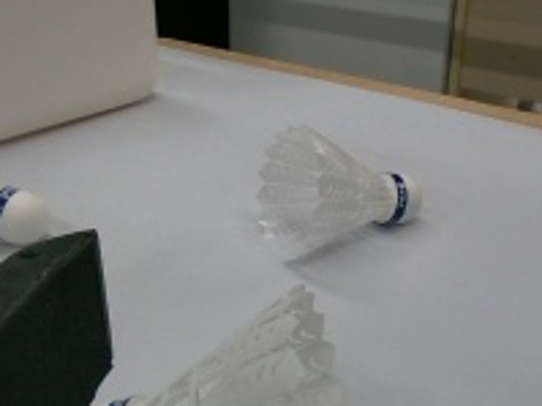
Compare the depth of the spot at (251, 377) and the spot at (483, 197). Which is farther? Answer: the spot at (483, 197)
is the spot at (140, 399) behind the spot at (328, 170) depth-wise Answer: no
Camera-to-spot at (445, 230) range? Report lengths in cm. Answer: about 29.7cm
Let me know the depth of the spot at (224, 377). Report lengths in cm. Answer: about 14.7cm
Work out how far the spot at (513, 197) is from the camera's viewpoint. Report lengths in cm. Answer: about 32.7cm
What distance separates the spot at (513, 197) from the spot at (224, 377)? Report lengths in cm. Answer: about 23.9cm
